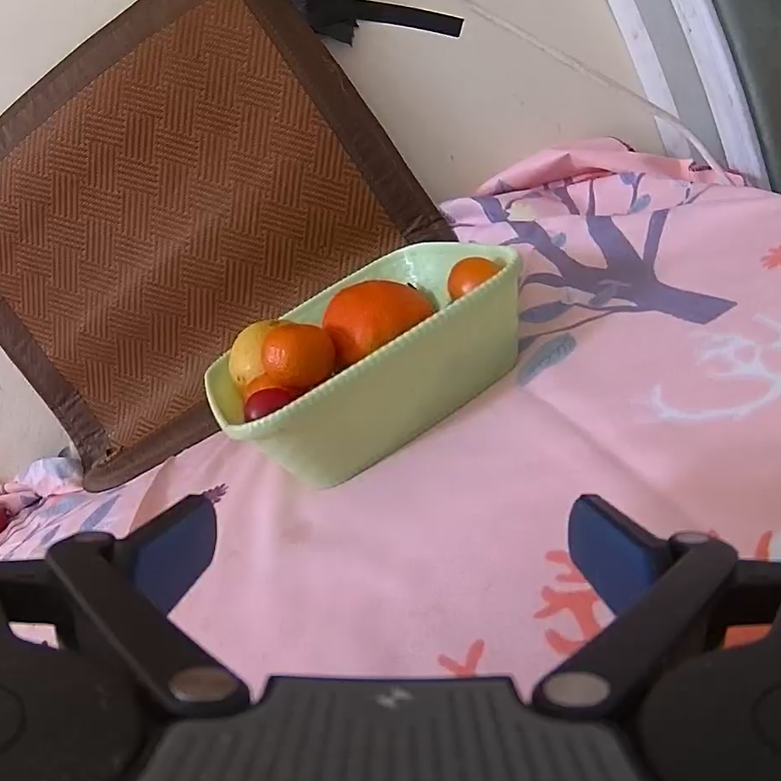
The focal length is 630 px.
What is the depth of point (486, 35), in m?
0.49
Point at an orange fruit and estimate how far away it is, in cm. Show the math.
Pixel: (368, 313)
Edges: (331, 337), (410, 287)
Span in pixels = √((410 - 331)² + (337 - 287)²) = 93 px
True span ≈ 5.0 cm
Depth = focal length · true span / span in pixels = 630 · 5.0 / 93 = 33.9 cm
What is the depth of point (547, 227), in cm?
44.2
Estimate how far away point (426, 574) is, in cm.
21.8
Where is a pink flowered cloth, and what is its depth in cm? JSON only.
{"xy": [763, 371], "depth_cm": 21.7}
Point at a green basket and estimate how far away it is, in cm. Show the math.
Pixel: (382, 401)
Edges: (247, 440), (519, 270)
Span in pixels = √((519 - 247)² + (440 - 270)²) = 321 px
True span ≈ 14.8 cm
Depth = focal length · true span / span in pixels = 630 · 14.8 / 321 = 29.0 cm
